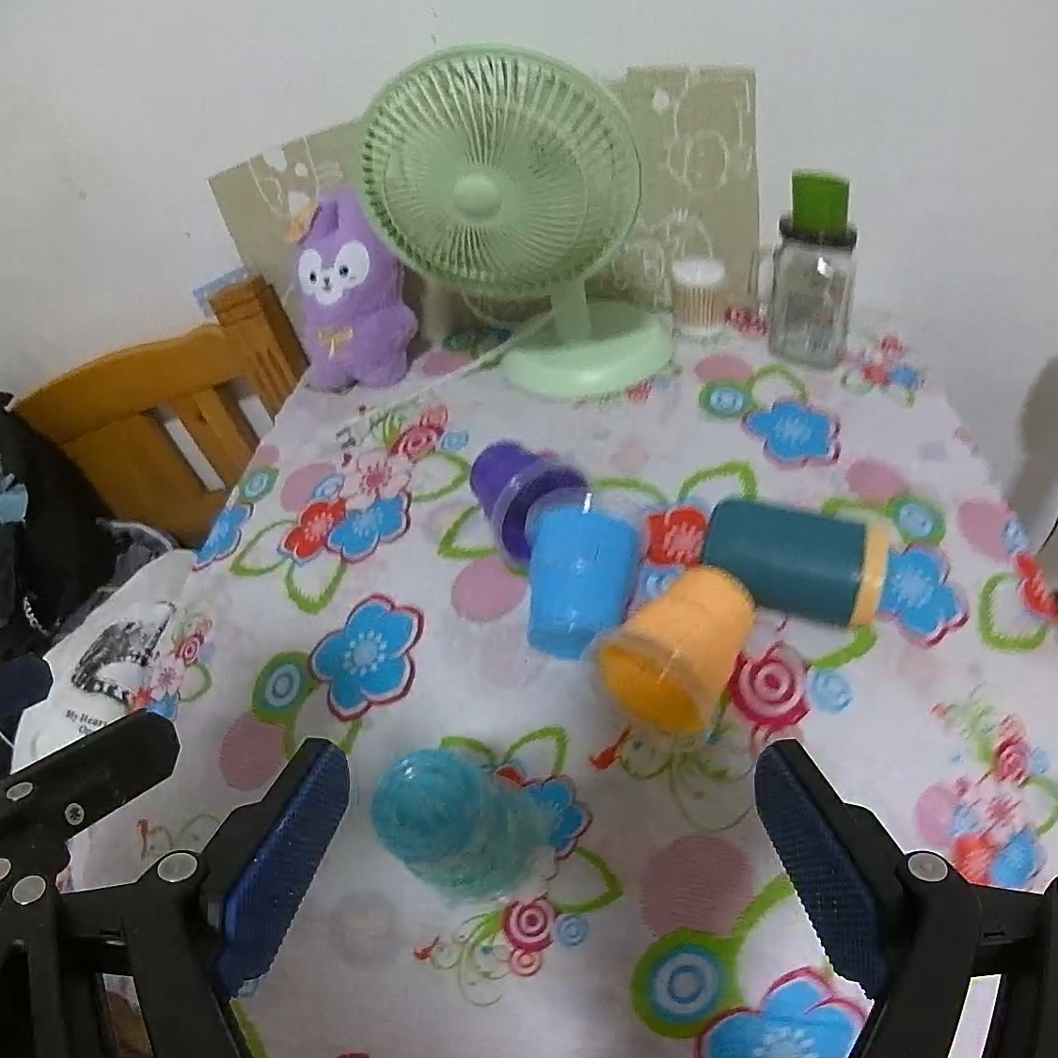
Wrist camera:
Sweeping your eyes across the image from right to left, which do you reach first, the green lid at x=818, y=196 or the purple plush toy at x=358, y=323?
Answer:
the green lid
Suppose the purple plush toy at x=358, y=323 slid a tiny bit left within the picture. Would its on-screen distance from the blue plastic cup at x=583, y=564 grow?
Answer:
yes
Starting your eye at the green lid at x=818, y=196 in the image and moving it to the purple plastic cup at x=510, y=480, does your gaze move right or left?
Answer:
left
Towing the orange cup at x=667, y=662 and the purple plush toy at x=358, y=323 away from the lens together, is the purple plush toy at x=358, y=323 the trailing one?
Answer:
no
